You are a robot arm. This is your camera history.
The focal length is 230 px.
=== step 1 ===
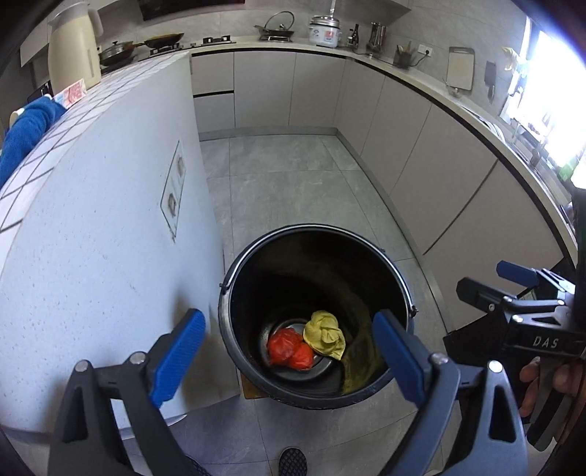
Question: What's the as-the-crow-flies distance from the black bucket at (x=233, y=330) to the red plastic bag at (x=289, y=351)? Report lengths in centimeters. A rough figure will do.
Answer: My estimate is 20 cm.

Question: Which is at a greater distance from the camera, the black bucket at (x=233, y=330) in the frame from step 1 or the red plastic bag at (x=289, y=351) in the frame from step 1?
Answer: The more distant is the red plastic bag.

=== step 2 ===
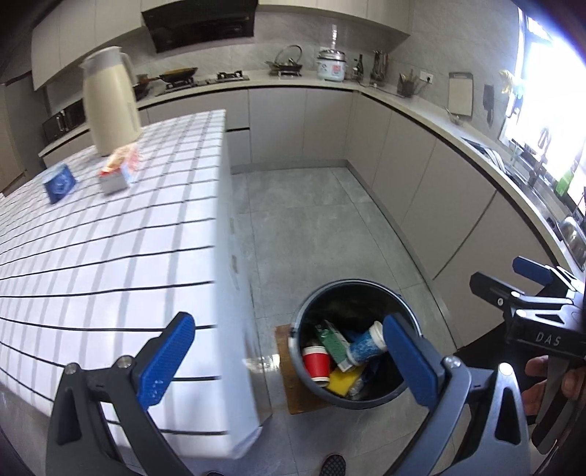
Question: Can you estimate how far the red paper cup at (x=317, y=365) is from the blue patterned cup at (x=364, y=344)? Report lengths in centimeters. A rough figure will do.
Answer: I get 11 cm.

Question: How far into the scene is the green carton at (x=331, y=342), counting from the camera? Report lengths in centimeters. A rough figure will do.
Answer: Roughly 45 cm from the viewpoint.

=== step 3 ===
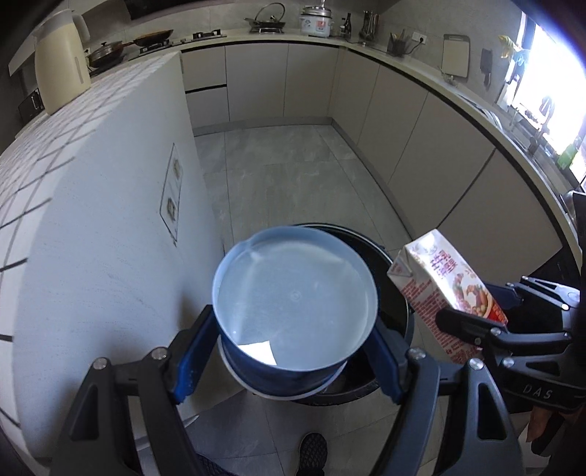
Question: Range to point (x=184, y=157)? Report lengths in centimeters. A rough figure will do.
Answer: 43 cm, roughly.

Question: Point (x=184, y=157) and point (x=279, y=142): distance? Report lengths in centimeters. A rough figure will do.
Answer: About 127 cm.

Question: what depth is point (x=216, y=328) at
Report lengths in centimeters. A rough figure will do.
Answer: I'd estimate 10 cm.

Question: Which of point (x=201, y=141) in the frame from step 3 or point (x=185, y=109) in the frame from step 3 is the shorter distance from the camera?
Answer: Pretty sure it's point (x=185, y=109) in the frame from step 3.

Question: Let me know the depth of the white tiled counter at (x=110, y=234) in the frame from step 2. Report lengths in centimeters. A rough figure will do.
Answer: Somewhere near 20 cm.

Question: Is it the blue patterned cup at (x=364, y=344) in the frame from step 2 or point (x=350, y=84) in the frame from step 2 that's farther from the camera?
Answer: It's point (x=350, y=84) in the frame from step 2.

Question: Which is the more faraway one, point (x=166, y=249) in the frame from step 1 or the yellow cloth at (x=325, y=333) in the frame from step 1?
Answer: I'd go with the yellow cloth at (x=325, y=333) in the frame from step 1.

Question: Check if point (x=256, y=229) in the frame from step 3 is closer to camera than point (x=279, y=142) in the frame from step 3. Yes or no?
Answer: Yes

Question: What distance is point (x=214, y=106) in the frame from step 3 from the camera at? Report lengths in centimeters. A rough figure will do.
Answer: I'd say 137 cm.

